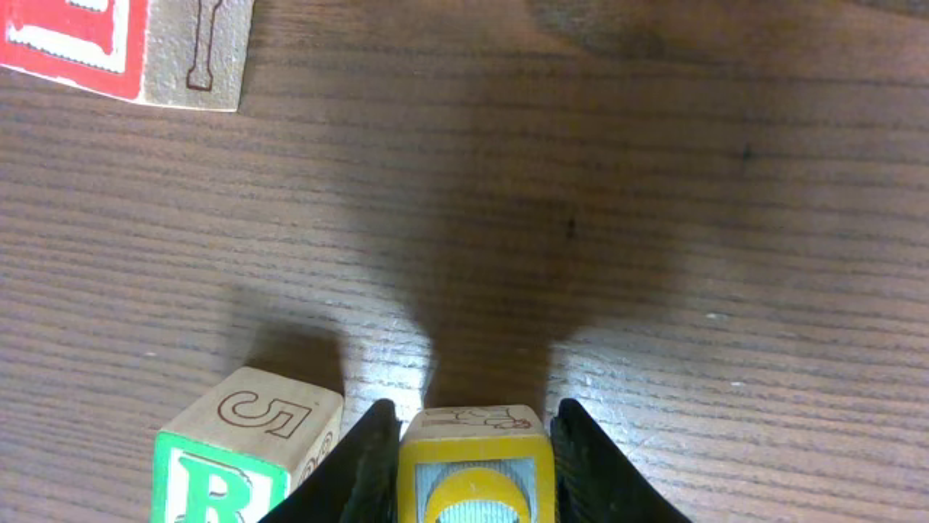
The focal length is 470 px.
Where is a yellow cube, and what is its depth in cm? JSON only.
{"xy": [475, 477], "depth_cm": 7.7}
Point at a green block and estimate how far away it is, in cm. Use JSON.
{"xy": [218, 485], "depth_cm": 9.8}
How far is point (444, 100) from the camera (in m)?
0.103
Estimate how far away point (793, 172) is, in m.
0.097
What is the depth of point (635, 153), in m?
0.100
